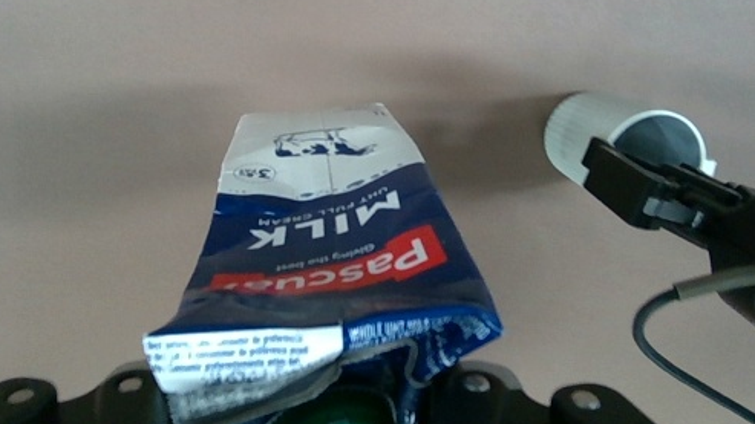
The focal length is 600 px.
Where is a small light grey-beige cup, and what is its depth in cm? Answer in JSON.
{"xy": [654, 135], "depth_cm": 44.7}
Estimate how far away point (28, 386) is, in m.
0.11
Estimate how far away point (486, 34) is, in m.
0.47
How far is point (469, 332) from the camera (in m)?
0.11
